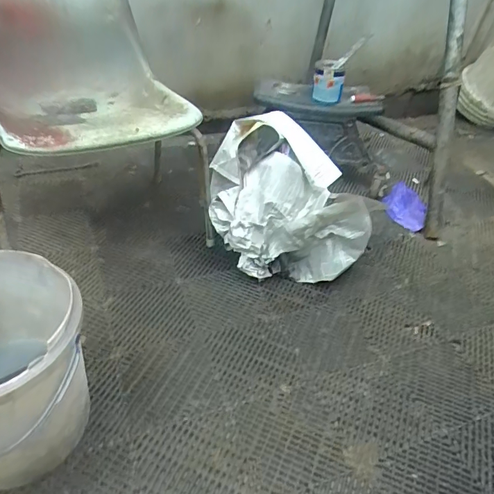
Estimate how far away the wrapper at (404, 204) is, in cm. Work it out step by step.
Endpoints: (383, 197), (422, 229)
Real size ≈ 17.4 cm
Apparent size = √((422 − 383)² + (229 − 197)²) = 50 px
Focal length ≈ 430 px
Depth = focal length × real size ÷ apparent size = 430 × 17.4 ÷ 50 = 149.6 cm
